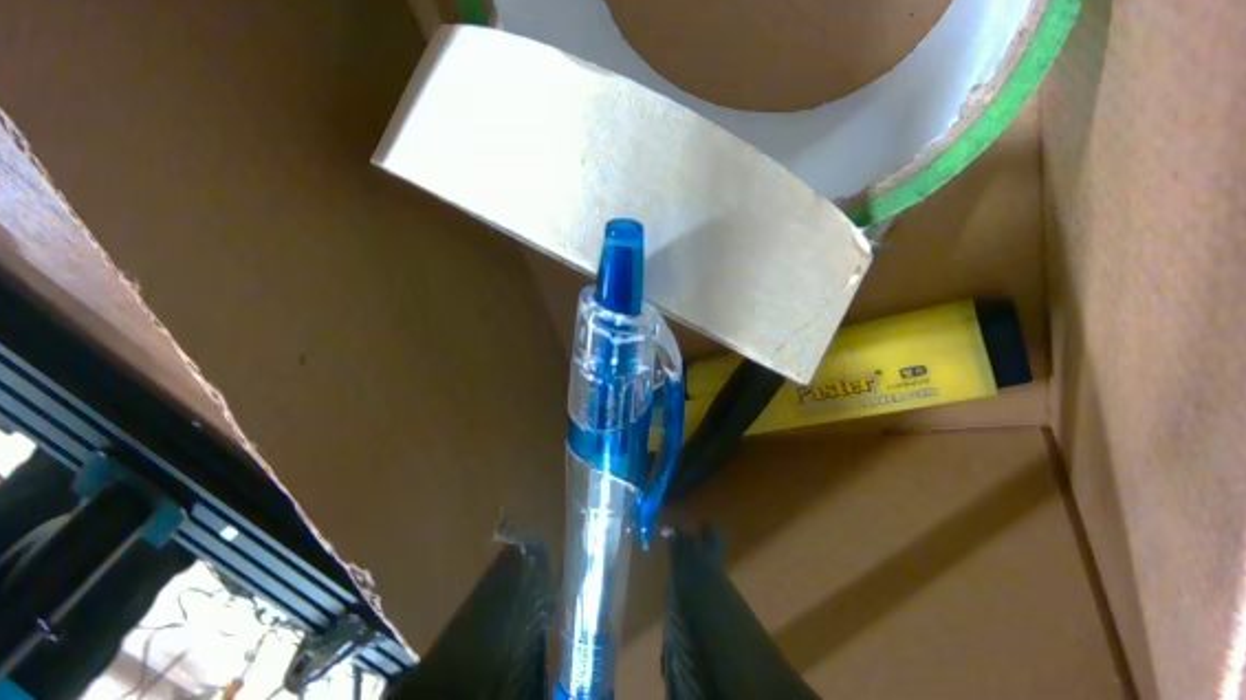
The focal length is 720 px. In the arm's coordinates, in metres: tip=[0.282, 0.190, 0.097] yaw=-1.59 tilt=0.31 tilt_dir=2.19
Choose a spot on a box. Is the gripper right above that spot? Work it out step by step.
Box: at (1042, 542)
Spot straight below the gripper: (716, 202)
Error right in the image ≈ 0.082 m
Error up in the image ≈ -0.048 m
Image right, in the arm's axes = (cos(yaw), sin(yaw)) = (cos(-1.59), sin(-1.59)) = (-0.019, -1.000)
Image up, in the arm's axes = (-sin(yaw), cos(yaw)) = (1.000, -0.019)
Move = error right * image right + error up * image up = 0.082 * (-0.019, -1.000) + (-0.048) * (1.000, -0.019) = (-0.050, -0.081) m
Target = tip + move = (0.282, 0.190) + (-0.050, -0.081) = (0.232, 0.109) m
Length of the move = sqrt((-0.050)^2 + (-0.081)^2) = 0.095 m
Lined up (within 0.02 m)? 0.095 >= 0.02, so no
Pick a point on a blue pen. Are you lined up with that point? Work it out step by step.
Blue pen: at (626, 359)
Spot straight below the gripper: (716, 202)
Error right in the image ≈ -0.001 m
Error up in the image ≈ 0.025 m (measured in the arm's xy plane; from this camera angle, the point appears below the landing spot)
Image right, in the arm's axes = (cos(yaw), sin(yaw)) = (cos(-1.59), sin(-1.59)) = (-0.019, -1.000)
Image up, in the arm's axes = (-sin(yaw), cos(yaw)) = (1.000, -0.019)
Move = error right * image right + error up * image up = -0.001 * (-0.019, -1.000) + 0.025 * (1.000, -0.019) = (0.025, 0.001) m
Target = tip + move = (0.282, 0.190) + (0.025, 0.001) = (0.307, 0.191) m
Length of the move = sqrt(0.025^2 + 0.001^2) = 0.025 m
Lined up (within 0.02 m)? 0.025 >= 0.02, so no
